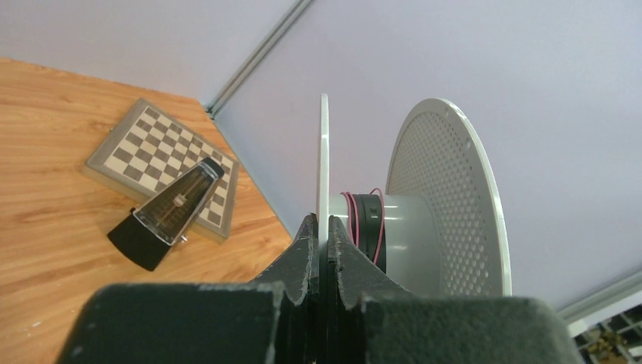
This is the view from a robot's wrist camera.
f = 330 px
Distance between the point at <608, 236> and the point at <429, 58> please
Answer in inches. ~21.8 in
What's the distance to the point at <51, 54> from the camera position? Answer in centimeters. That's 63.0 cm.
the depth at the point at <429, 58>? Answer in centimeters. About 80.4 cm from the camera.
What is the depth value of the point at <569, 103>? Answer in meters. 0.692 m, roughly.
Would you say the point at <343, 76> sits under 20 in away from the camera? No
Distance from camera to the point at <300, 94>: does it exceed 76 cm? Yes
